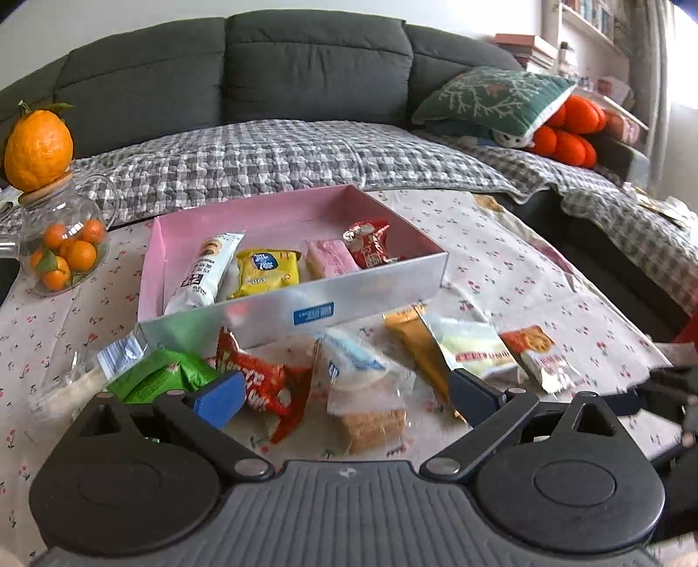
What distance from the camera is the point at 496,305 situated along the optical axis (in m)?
0.286

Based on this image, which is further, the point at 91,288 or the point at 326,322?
the point at 91,288

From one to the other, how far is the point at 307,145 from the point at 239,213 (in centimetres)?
20.1

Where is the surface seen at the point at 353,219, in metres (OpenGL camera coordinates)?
(0.010, 0.097, -0.403)

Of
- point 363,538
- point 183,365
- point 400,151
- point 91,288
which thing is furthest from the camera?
point 400,151

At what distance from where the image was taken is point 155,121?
692 mm

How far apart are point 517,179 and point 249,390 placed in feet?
2.120

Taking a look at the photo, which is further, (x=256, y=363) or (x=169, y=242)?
(x=169, y=242)

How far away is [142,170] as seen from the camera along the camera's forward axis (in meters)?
0.397

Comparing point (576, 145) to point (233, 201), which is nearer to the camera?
point (233, 201)

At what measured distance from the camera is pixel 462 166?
0.536 metres

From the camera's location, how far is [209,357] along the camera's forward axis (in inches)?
8.76

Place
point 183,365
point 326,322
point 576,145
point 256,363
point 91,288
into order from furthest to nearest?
point 576,145 → point 91,288 → point 326,322 → point 256,363 → point 183,365

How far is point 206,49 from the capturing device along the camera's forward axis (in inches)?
27.14

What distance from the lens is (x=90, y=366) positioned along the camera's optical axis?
0.512ft

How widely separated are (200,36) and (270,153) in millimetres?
696

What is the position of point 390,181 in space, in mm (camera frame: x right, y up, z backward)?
(69, 178, -479)

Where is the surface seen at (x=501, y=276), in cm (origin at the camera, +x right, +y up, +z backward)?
(17.2, 2.2, -33.0)

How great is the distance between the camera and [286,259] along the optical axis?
290 millimetres

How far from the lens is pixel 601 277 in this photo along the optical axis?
1.675ft

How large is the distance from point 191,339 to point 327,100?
0.831 meters

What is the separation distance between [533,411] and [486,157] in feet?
2.455

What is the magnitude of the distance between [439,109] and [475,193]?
1.417 feet
